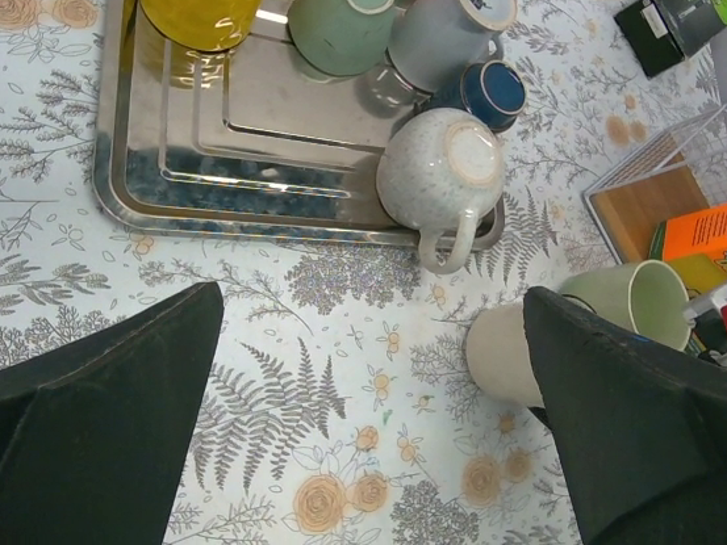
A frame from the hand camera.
> If the pale green cup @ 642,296 slides right in the image, does the sideways gap between it and the light green mug @ 341,20 get smaller?
No
> Taking image rows numbered from the bottom, is the row of the cream mug @ 441,167 minus the row of the light green mug @ 341,20 positive or negative?
Negative
> If the camera were centred on the blue mug @ 489,91 and should pan to centre the light green mug @ 341,20, which pan direction would be an error, right or left?
Right
> To push the blue mug @ 489,91 toward the pale green cup, which side of the blue mug @ 489,91 does my hand go on, right or left, from the camera's view?
Left
